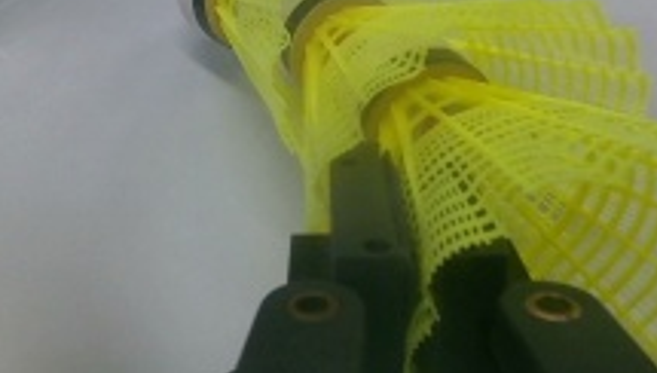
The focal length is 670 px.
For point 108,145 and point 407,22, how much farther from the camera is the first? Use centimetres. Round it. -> 4 cm.
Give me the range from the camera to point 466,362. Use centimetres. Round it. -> I'd estimate 8 cm.
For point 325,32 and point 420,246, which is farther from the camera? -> Point 325,32.
